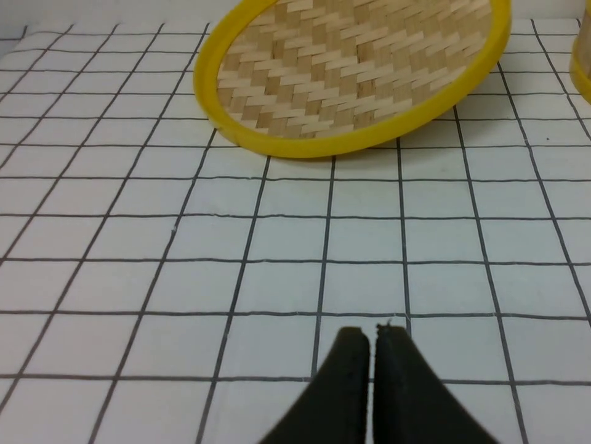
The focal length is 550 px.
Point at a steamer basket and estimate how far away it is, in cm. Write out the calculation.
Position in the image: (326, 74)
Edges: (194, 78), (482, 78)
Size in the image = 482 - 194 = 288 px
Real size ≈ 21.5 cm
Depth = focal length * real size / size in the image = 550 * 21.5 / 288 = 41.1 cm
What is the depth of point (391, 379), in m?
0.09
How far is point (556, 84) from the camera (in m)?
0.48
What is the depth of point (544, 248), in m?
0.33
